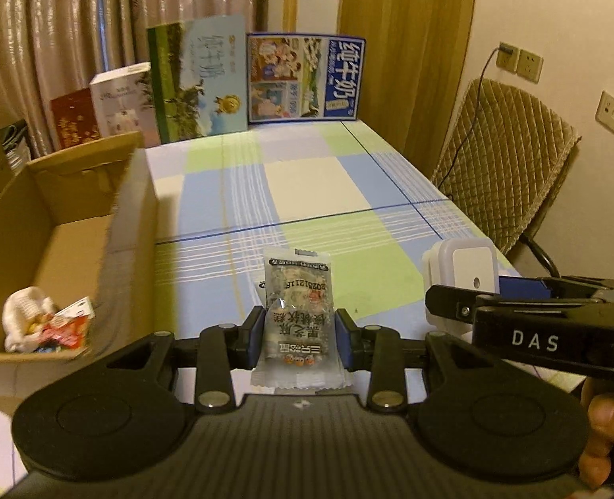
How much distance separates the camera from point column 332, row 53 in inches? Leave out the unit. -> 22.9
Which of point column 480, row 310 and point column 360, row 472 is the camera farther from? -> point column 480, row 310
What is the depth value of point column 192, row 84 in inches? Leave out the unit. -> 20.1
